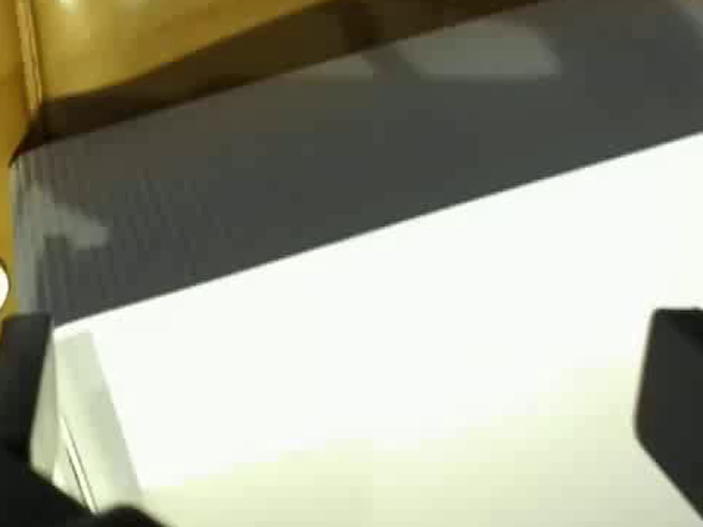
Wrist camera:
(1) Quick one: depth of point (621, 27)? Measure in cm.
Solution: Approximately 57.8 cm.
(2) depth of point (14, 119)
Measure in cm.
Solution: Approximately 53.7 cm.
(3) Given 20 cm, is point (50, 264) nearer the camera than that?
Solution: No.
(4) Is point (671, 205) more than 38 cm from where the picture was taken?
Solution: Yes.
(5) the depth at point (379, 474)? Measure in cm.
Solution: Approximately 70.5 cm.
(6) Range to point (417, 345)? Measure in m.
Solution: Approximately 0.681 m.
